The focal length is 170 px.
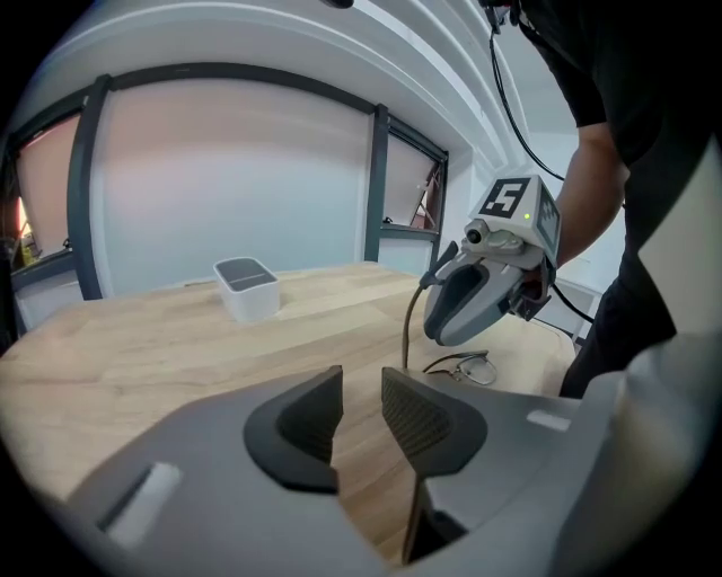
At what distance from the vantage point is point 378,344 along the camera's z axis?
24.6 cm

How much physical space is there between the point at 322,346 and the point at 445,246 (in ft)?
6.112

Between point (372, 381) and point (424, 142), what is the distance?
187.7 centimetres

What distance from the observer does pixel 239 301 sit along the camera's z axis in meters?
0.243

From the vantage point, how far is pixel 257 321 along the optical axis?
0.272 meters

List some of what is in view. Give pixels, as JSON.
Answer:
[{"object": "glasses", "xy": [463, 366]}]

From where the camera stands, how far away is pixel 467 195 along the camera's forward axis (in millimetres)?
1416

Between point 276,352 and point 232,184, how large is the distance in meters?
0.914

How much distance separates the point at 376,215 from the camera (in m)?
1.142

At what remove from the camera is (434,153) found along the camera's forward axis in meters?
1.373

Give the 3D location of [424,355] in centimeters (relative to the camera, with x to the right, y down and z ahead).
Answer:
(9.2, 10.0, 22.5)

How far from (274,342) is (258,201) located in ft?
2.814

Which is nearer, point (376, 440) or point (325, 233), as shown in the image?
point (376, 440)

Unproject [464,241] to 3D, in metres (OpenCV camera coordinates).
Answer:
(0.131, -0.057, 0.192)

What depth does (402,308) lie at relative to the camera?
14.39 inches

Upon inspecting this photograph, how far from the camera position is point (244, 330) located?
24.2cm

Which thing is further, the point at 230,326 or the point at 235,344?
the point at 230,326

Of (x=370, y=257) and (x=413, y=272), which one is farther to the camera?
(x=413, y=272)
